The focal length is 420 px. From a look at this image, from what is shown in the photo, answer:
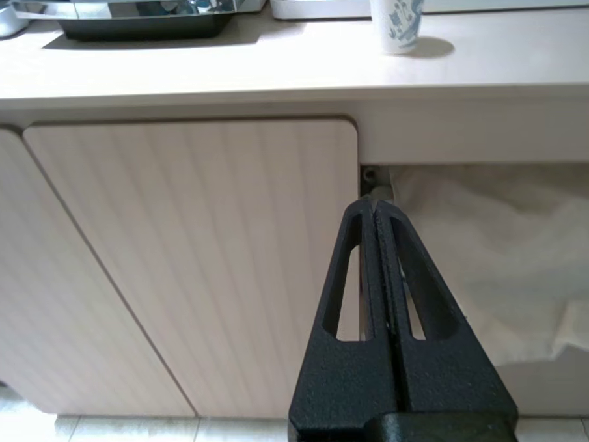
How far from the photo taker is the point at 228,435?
3.492 ft

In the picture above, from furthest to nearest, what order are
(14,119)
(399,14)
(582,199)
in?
(582,199) → (14,119) → (399,14)

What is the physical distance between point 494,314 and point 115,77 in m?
0.71

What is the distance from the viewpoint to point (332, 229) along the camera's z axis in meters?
0.59

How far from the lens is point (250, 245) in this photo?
628mm

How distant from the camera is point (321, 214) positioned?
571 mm

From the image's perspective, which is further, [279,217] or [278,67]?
[279,217]

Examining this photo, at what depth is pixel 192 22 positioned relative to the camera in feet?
1.93

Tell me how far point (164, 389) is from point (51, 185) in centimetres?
57.7

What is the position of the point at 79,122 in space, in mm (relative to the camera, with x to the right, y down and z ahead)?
(-251, -116, 529)

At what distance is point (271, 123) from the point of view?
0.49m

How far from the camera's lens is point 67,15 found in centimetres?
58.6

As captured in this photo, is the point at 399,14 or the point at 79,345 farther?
the point at 79,345

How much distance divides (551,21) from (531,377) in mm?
687

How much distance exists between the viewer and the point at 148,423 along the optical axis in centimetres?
111.9

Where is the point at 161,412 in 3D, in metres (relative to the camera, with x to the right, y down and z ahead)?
(-0.325, 0.475, 1.076)

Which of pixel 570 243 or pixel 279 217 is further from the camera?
pixel 570 243

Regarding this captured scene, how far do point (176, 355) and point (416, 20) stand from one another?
735 millimetres

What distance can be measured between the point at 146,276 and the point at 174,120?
11.85 inches

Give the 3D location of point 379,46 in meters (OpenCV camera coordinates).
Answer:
(0.106, -0.215, 0.518)

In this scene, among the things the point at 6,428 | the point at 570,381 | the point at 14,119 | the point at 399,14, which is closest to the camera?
the point at 399,14

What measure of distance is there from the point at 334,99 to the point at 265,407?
2.591 ft

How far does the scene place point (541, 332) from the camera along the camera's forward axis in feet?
2.42
